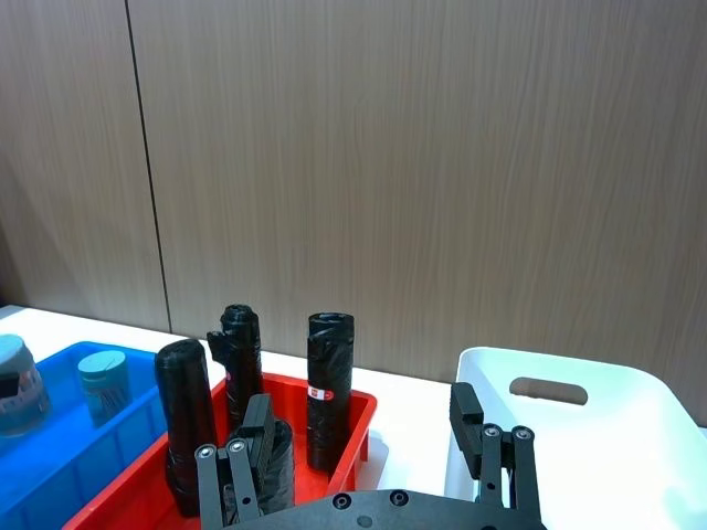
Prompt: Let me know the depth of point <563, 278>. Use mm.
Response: 528 millimetres

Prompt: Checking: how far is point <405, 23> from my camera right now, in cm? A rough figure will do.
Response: 50 centimetres

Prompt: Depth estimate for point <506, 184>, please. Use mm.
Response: 516 millimetres

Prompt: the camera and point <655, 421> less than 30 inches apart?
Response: yes

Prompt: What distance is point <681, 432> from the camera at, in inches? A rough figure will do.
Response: 15 inches

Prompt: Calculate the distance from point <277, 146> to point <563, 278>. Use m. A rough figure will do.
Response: 0.41 metres

